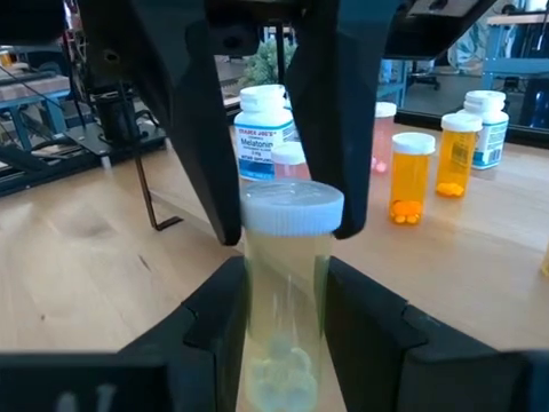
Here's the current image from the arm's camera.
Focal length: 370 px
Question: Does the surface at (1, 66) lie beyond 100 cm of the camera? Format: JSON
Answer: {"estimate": true}

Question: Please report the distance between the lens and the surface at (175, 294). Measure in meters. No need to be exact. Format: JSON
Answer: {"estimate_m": 0.29}

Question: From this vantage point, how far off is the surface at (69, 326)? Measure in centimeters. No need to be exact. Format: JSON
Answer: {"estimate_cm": 26}

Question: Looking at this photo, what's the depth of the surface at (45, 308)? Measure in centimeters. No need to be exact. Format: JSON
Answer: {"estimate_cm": 28}

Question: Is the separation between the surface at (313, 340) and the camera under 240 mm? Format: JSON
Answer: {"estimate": true}

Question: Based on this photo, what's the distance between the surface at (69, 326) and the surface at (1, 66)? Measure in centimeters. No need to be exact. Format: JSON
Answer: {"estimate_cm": 240}

